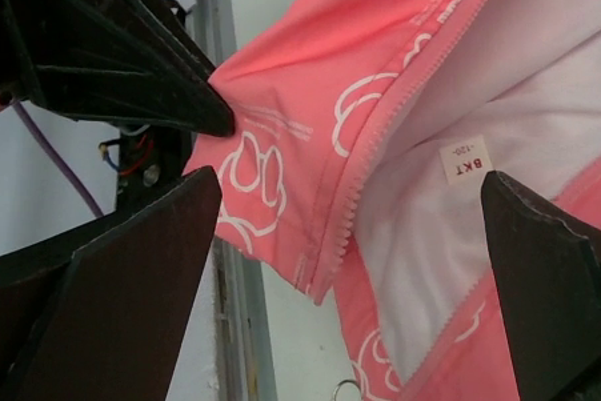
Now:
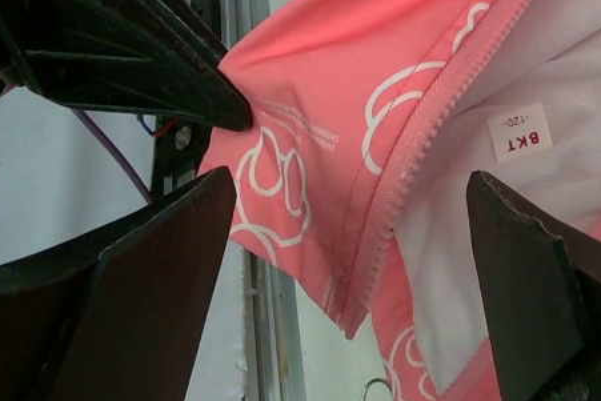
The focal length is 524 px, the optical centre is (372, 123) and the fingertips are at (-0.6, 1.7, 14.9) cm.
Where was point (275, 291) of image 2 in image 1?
[243, 316]
